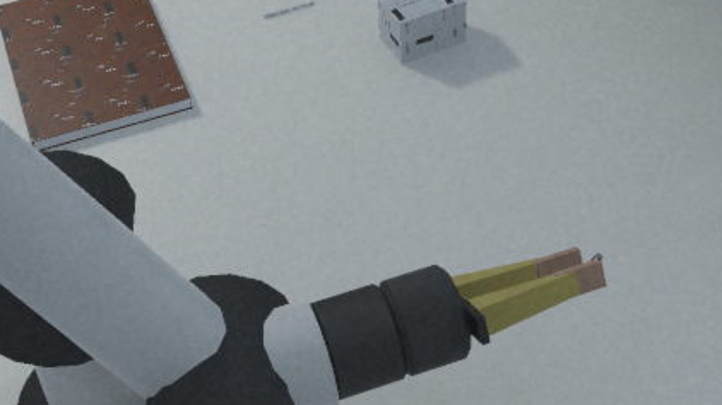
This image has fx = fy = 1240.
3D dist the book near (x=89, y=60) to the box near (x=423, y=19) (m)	0.35
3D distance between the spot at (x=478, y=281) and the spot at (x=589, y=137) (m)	0.35
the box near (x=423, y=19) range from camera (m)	1.24
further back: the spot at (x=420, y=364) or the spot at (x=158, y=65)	spot at (x=158, y=65)
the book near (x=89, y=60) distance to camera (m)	1.28
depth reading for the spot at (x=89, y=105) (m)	1.23
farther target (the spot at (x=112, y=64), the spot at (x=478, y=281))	spot at (x=112, y=64)
